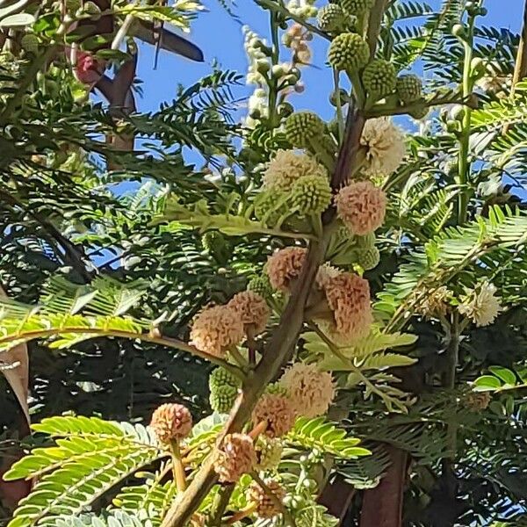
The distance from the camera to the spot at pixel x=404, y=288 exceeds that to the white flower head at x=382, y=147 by 0.13 meters.
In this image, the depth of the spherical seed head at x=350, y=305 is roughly 0.51 meters.
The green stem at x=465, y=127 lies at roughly 0.76 meters from the camera.
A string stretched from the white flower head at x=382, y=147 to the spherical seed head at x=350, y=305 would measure 0.06 meters.
